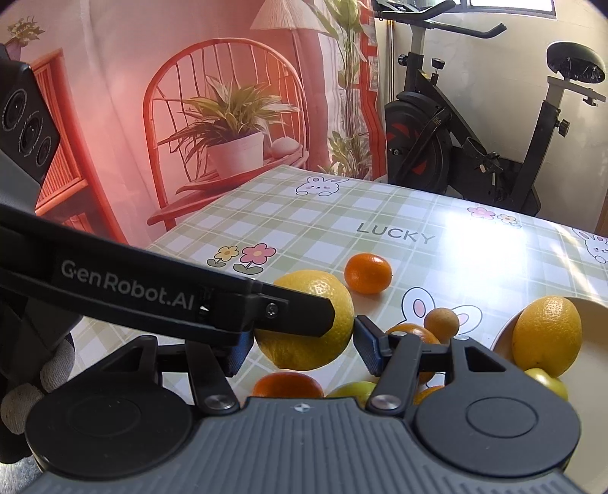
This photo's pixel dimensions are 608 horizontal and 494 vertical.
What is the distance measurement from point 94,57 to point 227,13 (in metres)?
0.298

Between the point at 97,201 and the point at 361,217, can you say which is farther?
the point at 97,201

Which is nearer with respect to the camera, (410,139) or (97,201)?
(97,201)

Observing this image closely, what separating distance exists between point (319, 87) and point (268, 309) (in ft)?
2.465

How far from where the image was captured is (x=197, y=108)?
511mm

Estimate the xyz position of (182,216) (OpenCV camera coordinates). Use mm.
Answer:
(-255, -74, 586)

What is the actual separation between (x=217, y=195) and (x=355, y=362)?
522mm

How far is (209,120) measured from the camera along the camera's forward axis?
0.537 metres

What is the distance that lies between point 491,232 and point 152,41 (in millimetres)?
657

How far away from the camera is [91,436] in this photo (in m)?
0.036

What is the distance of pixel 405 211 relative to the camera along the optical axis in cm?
34.7

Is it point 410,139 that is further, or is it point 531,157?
point 410,139

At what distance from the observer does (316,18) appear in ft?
1.909

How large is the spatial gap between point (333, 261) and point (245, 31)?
0.562m

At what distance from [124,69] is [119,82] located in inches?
1.10

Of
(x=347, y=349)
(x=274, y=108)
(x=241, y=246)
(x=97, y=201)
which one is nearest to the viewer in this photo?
(x=347, y=349)

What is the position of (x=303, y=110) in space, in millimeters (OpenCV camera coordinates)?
(13, -353, 657)

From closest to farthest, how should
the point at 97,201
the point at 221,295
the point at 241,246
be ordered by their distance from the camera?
the point at 221,295
the point at 241,246
the point at 97,201

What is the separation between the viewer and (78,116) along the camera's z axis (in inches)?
14.24

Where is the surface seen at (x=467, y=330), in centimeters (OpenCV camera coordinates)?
(13.3, 6.4, 18.9)

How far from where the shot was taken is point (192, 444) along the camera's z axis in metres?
0.042

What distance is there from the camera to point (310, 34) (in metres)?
0.588

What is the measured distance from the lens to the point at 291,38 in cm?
55.9
